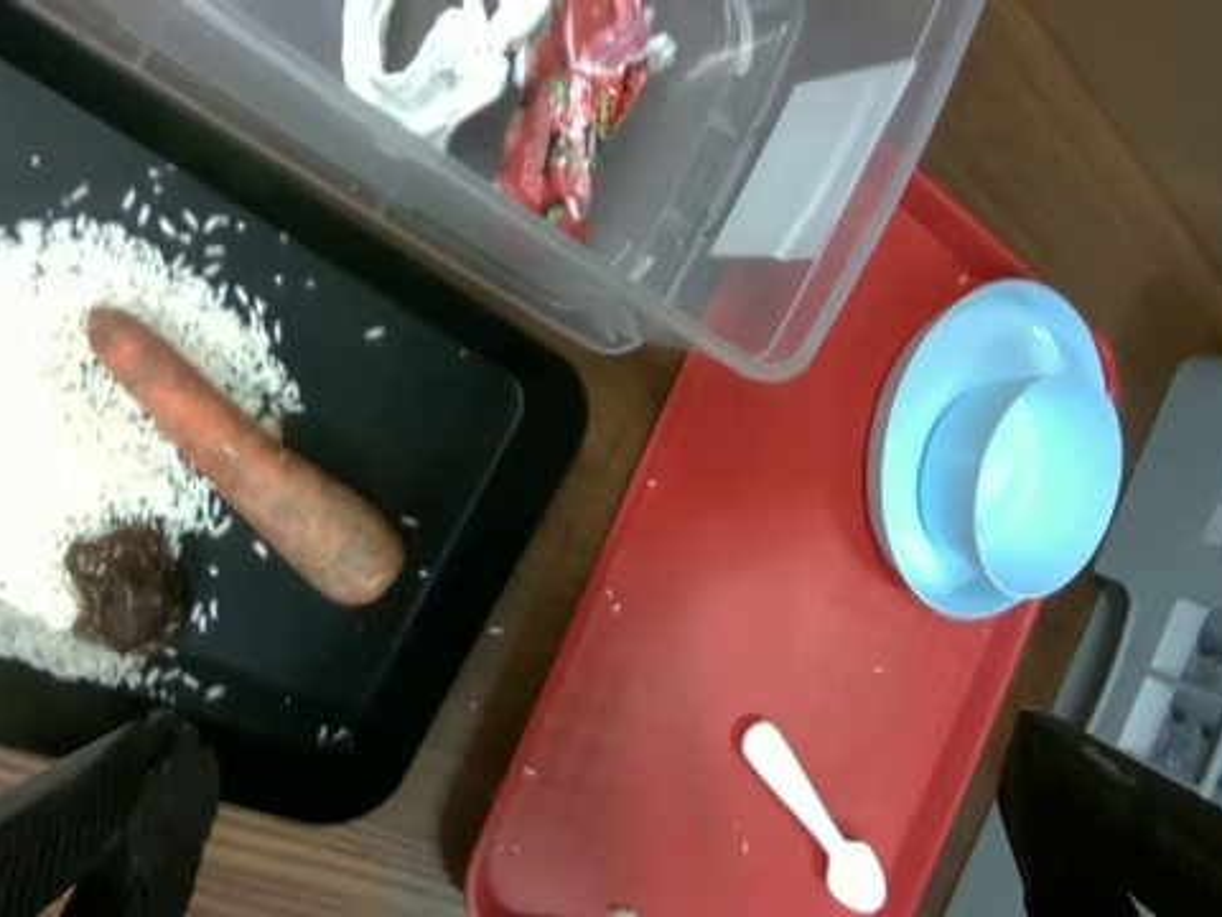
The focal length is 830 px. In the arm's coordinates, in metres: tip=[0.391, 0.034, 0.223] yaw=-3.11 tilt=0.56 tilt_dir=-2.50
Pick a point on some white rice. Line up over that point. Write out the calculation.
White rice: at (26, 459)
Spot straight below the gripper: (322, 476)
Gap right in the picture ≈ -0.087 m
Gap up in the picture ≈ 0.008 m
Picture right, in the arm's axes = (cos(yaw), sin(yaw)) = (cos(-3.11), sin(-3.11)) = (-1.000, -0.032)
Picture up, in the arm's axes = (-sin(yaw), cos(yaw)) = (0.032, -1.000)
Move = gap right * picture right + gap up * picture up = -0.087 * (-1.000, -0.032) + 0.008 * (0.032, -1.000) = (0.087, -0.005) m
Goal = tip + move = (0.391, 0.034) + (0.087, -0.005) = (0.478, 0.029) m
Distance to move = sqrt(0.087^2 + (-0.005)^2) = 0.087 m
Lined up already (within 0.02 m)? 0.087 >= 0.02, so no
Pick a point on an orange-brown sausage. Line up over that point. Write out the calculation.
Orange-brown sausage: at (332, 536)
Spot straight below the gripper: (322, 476)
Gap right in the picture ≈ 0.001 m
Gap up in the picture ≈ -0.019 m
Picture right, in the arm's axes = (cos(yaw), sin(yaw)) = (cos(-3.11), sin(-3.11)) = (-1.000, -0.032)
Picture up, in the arm's axes = (-sin(yaw), cos(yaw)) = (0.032, -1.000)
Move = gap right * picture right + gap up * picture up = 0.001 * (-1.000, -0.032) + (-0.019) * (0.032, -1.000) = (-0.002, 0.019) m
Goal = tip + move = (0.391, 0.034) + (-0.002, 0.019) = (0.389, 0.053) m
Distance to move = sqrt((-0.002)^2 + 0.019^2) = 0.019 m
Lined up already (within 0.02 m)? 0.019 < 0.02, so yes
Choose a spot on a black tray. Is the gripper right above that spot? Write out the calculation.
Black tray: at (444, 403)
Spot straight below the gripper: (322, 476)
Gap right in the picture ≈ 0.050 m
Gap up in the picture ≈ 0.021 m
Picture right, in the arm's axes = (cos(yaw), sin(yaw)) = (cos(-3.11), sin(-3.11)) = (-1.000, -0.032)
Picture up, in the arm's axes = (-sin(yaw), cos(yaw)) = (0.032, -1.000)
Move = gap right * picture right + gap up * picture up = 0.050 * (-1.000, -0.032) + 0.021 * (0.032, -1.000) = (-0.049, -0.023) m
Goal = tip + move = (0.391, 0.034) + (-0.049, -0.023) = (0.342, 0.011) m
Distance to move = sqrt((-0.049)^2 + (-0.023)^2) = 0.054 m
Lined up (within 0.02 m)? 0.054 >= 0.02, so no
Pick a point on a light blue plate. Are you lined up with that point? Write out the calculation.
Light blue plate: at (1004, 334)
Spot straight below the gripper: (322, 476)
Gap right in the picture ≈ 0.362 m
Gap up in the picture ≈ 0.054 m
Picture right, in the arm's axes = (cos(yaw), sin(yaw)) = (cos(-3.11), sin(-3.11)) = (-1.000, -0.032)
Picture up, in the arm's axes = (-sin(yaw), cos(yaw)) = (0.032, -1.000)
Move = gap right * picture right + gap up * picture up = 0.362 * (-1.000, -0.032) + 0.054 * (0.032, -1.000) = (-0.360, -0.066) m
Goal = tip + move = (0.391, 0.034) + (-0.360, -0.066) = (0.031, -0.032) m
Distance to move = sqrt((-0.360)^2 + (-0.066)^2) = 0.366 m
Lined up (within 0.02 m)? 0.366 >= 0.02, so no
